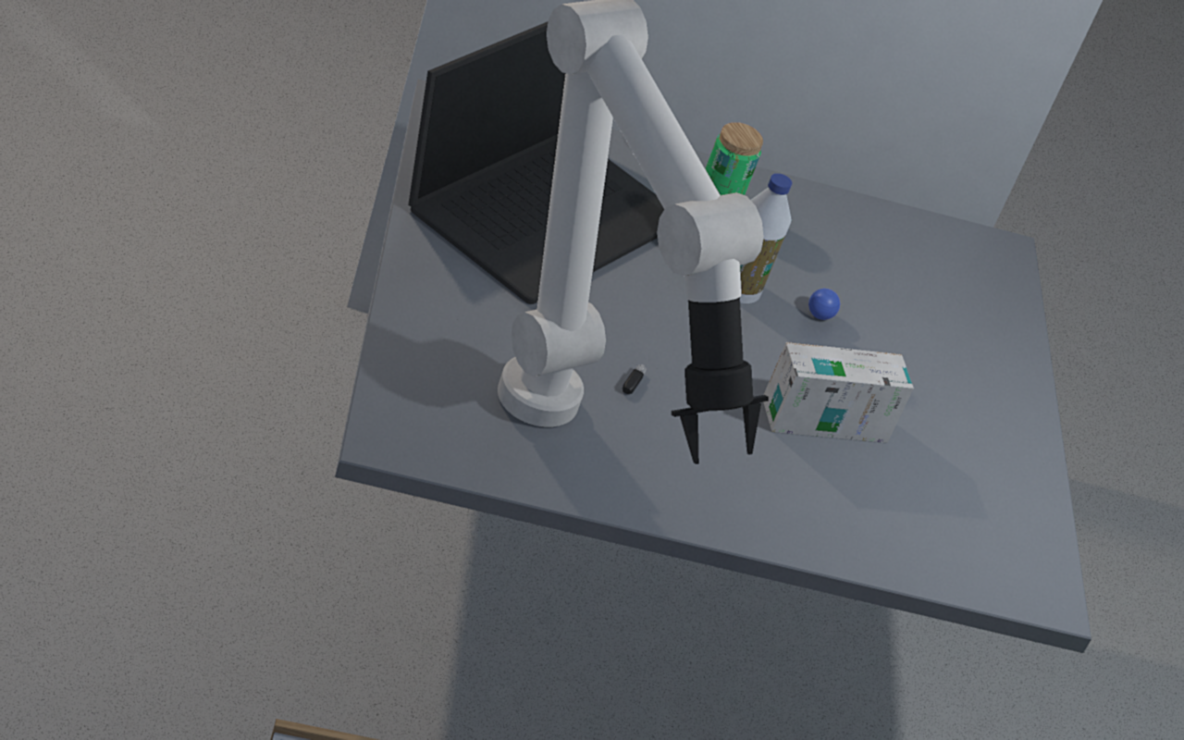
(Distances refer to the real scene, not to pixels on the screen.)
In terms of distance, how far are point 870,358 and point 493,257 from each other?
518mm

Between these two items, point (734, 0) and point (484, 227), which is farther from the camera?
point (734, 0)

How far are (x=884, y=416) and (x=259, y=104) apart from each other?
1.72 metres

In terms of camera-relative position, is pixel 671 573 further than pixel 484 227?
Yes

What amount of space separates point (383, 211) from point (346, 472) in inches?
44.16

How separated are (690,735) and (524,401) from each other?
79.3cm

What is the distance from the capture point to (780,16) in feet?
11.74

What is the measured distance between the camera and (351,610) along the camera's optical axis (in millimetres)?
3487

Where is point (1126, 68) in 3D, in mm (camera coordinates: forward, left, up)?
(5320, -1204, 679)

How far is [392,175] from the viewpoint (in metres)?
3.81

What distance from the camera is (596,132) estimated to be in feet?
9.00

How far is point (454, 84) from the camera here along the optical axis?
3.11 m

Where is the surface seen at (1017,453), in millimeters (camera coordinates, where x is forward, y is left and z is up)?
(3146, -567, -112)

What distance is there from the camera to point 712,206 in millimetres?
2580

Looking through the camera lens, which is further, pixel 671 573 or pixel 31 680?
pixel 671 573

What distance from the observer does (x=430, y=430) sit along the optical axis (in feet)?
9.43

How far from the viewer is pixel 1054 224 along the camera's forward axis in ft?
15.64
